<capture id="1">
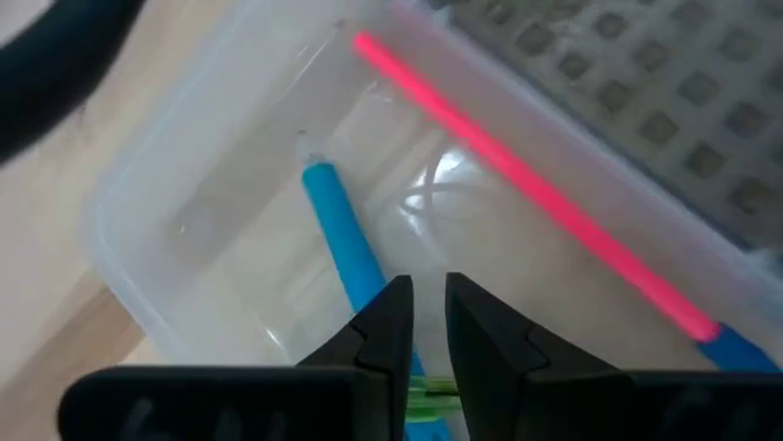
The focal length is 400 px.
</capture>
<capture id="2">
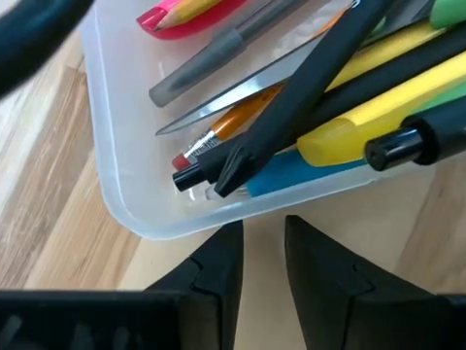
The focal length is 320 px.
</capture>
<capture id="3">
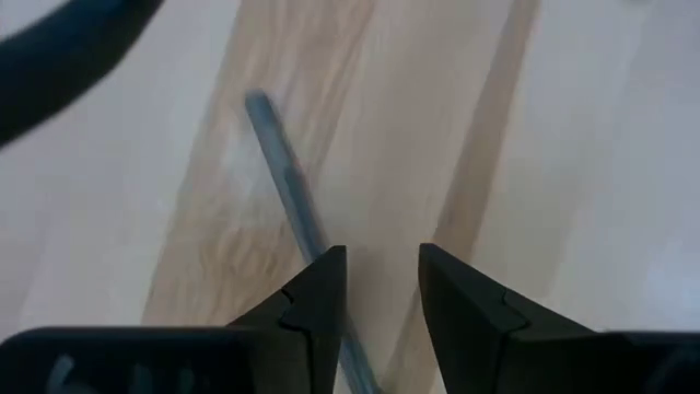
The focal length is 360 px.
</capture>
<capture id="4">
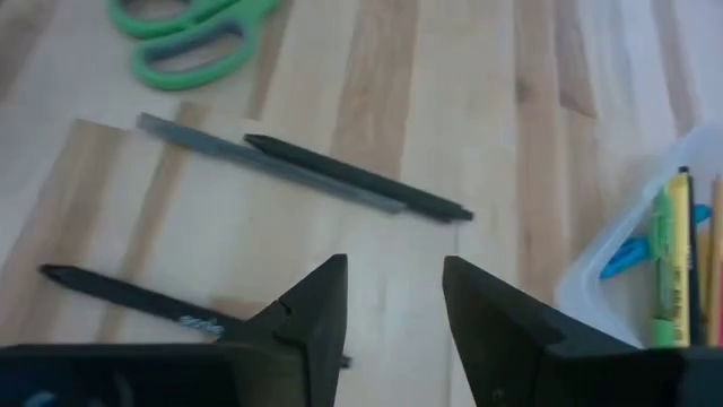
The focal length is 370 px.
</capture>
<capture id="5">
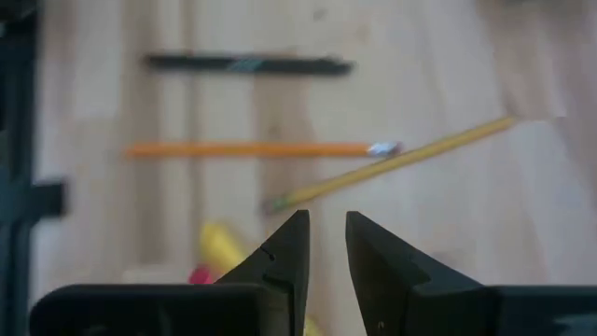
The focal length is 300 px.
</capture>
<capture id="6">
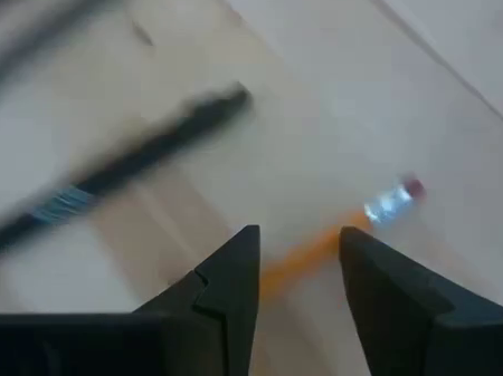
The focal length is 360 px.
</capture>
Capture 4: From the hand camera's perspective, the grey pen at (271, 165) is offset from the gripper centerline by 5 mm up.
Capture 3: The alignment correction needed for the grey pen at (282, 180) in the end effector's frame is 35 mm left and 19 mm up.
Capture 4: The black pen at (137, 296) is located 127 mm from the end effector's fingertips.
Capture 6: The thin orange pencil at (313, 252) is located 9 mm from the end effector's fingertips.
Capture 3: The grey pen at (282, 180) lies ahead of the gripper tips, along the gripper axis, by 25 mm.
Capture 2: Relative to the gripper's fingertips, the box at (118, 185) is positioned 57 mm left, 10 mm up and 20 mm forward.
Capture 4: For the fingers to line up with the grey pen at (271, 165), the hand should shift 61 mm left.
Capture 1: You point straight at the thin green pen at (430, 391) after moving 2 mm right and 42 mm down.
